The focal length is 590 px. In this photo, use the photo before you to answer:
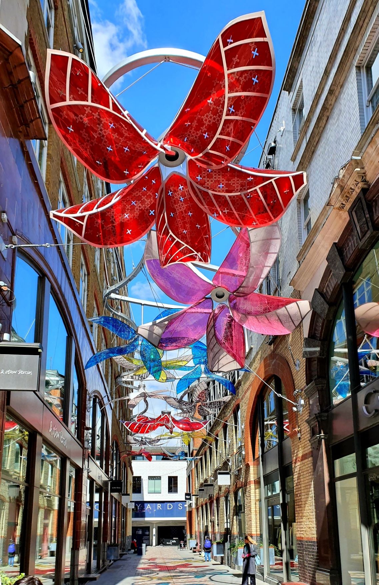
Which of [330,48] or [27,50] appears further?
[330,48]

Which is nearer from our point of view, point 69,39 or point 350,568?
point 350,568

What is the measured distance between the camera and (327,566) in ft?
41.0

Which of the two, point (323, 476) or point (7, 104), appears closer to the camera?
point (7, 104)

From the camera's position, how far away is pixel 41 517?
1144 centimetres

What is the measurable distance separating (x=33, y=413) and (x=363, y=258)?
6673 millimetres

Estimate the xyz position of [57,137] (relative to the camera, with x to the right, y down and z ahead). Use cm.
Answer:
(-292, -344, 1303)

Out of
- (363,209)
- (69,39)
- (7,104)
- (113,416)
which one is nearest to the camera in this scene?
(7,104)

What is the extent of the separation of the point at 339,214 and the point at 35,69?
21.5 feet

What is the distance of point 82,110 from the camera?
7.72m

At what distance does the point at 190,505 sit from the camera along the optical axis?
56125mm

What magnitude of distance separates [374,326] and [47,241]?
634 centimetres

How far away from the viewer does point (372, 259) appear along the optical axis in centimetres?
1070

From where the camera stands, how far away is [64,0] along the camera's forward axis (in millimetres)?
14656

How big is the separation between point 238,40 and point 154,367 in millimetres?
14702

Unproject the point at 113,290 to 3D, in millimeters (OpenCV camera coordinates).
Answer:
(-2031, -63, 15797)

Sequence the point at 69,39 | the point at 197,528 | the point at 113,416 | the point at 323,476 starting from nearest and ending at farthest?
1. the point at 323,476
2. the point at 69,39
3. the point at 113,416
4. the point at 197,528

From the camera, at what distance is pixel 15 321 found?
9.65 m

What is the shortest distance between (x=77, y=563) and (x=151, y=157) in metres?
13.6

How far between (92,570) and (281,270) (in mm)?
14846

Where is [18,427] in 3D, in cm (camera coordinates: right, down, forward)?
(-271, 213, 932)

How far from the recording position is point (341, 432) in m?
12.2

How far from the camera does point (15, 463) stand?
361 inches
